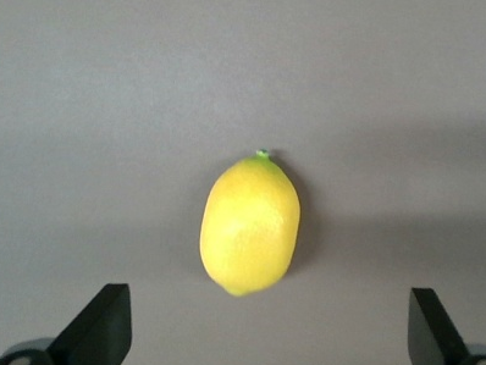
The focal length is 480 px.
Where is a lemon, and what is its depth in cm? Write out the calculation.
Position in the image: (249, 225)
Edges: (236, 296), (265, 150)
Span in the image = sqrt((265 - 236)^2 + (296 - 150)^2) = 149 px
Real span ≈ 9.6 cm
Distance = focal length * real span / span in the image = 480 * 9.6 / 149 = 30.9 cm
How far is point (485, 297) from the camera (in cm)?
33.0
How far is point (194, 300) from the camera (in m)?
0.347
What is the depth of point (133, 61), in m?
0.344
